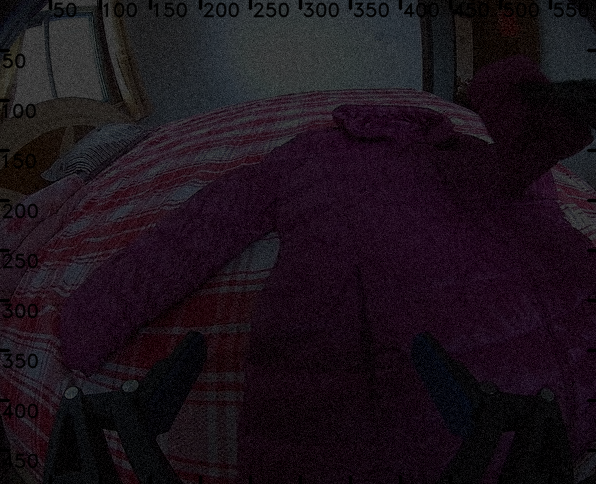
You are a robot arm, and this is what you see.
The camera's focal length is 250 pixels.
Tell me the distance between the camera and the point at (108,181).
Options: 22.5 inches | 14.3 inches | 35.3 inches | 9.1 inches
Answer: 22.5 inches
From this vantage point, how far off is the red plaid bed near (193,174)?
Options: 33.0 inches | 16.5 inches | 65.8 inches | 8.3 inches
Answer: 16.5 inches
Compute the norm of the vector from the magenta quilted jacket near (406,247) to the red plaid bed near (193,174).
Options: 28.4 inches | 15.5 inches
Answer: 15.5 inches
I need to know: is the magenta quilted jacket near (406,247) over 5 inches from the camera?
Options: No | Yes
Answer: Yes
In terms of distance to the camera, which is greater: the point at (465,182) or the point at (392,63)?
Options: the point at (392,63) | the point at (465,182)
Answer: the point at (392,63)
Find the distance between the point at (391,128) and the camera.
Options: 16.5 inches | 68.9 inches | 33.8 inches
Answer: 16.5 inches
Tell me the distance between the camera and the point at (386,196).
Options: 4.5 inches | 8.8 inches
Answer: 8.8 inches
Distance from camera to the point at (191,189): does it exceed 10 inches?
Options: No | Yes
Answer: Yes
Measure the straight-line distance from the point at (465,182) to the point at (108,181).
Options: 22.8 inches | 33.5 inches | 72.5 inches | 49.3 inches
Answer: 33.5 inches
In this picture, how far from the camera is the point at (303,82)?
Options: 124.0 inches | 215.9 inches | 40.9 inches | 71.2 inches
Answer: 71.2 inches
